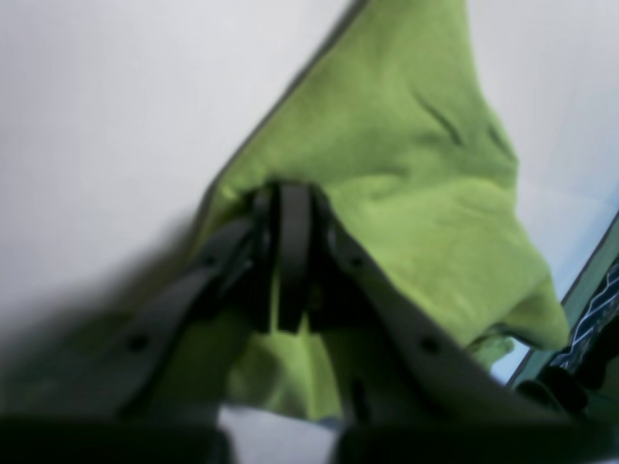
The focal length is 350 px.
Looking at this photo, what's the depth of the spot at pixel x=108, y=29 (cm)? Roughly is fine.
8 centimetres

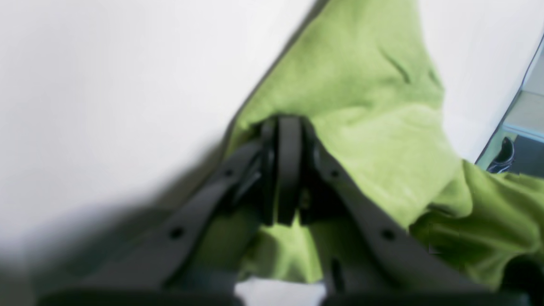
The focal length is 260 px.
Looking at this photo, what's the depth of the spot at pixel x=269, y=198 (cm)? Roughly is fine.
10 centimetres

